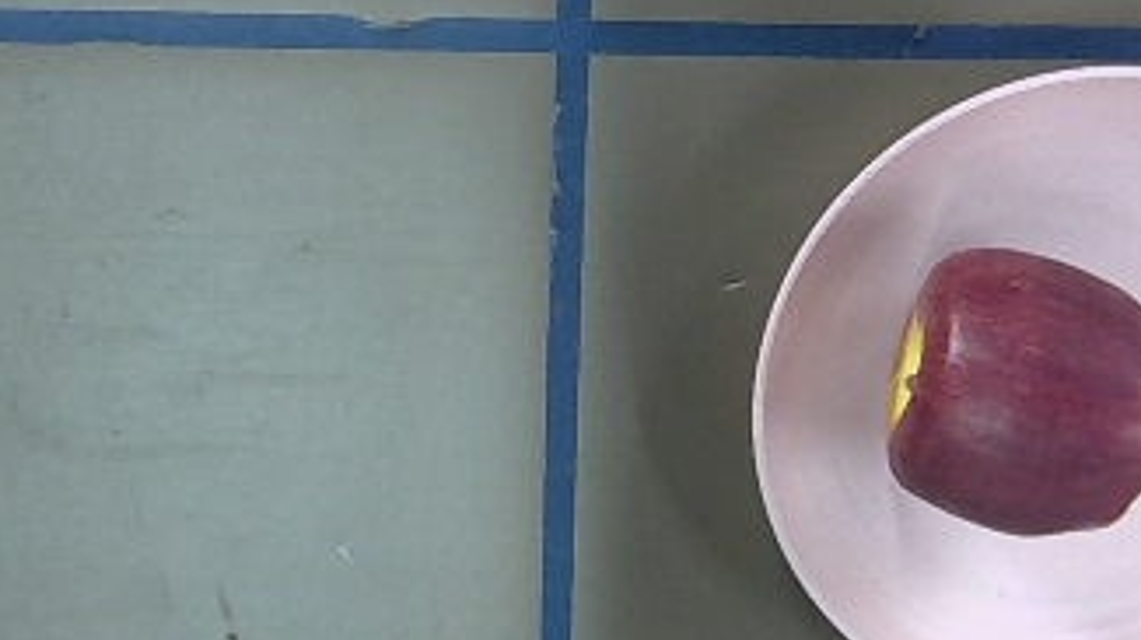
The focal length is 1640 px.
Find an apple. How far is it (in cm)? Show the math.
Location: (1030, 403)
Edge pixels: (985, 526), (1072, 267)
Span in the image = sqrt((1072 - 985)^2 + (526 - 267)^2) = 273 px
True span: about 7.3 cm
Depth = focal length * true span / span in the image = 1640 * 7.3 / 273 = 43.9 cm
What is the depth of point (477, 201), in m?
0.490
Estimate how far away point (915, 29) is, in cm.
47.9
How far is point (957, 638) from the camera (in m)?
0.506
